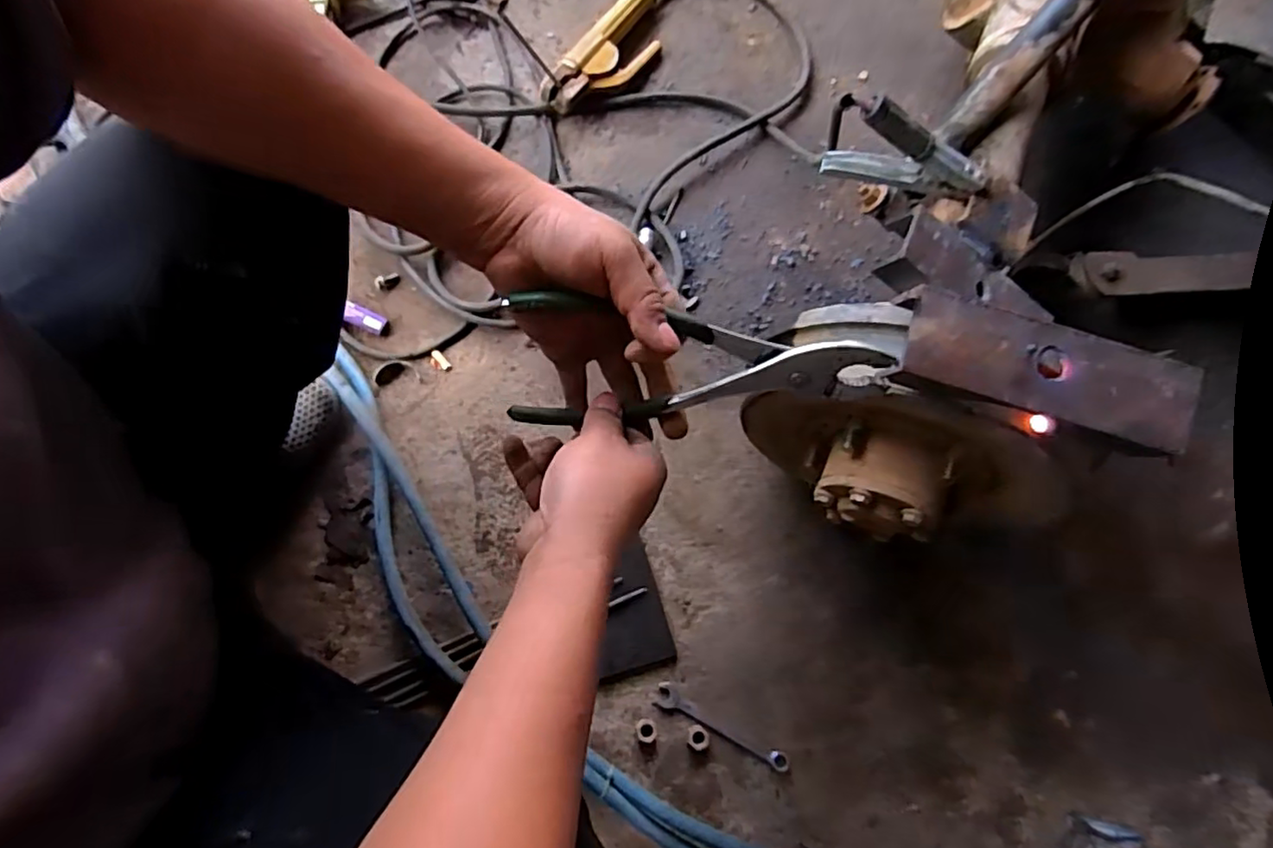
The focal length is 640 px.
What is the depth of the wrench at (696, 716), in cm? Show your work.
Edges: (656, 691), (789, 773)
True span parallel to the image plane ≈ 16.9 cm
Span in pixels = sqrt((789 - 656)^2 + (773 - 691)^2) = 156 px
Distance from the camera = focal length * true span / span in pixels = 640 * 16.9 / 156 = 69.3 cm
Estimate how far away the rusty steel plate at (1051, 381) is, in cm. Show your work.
Edges: (909, 326), (1195, 415)
True span parallel to the image plane ≈ 20.8 cm
Span in pixels = sqrt((1195 - 909)^2 + (415 - 326)^2) = 300 px
Distance from the camera = focal length * true span / span in pixels = 640 * 20.8 / 300 = 44.4 cm
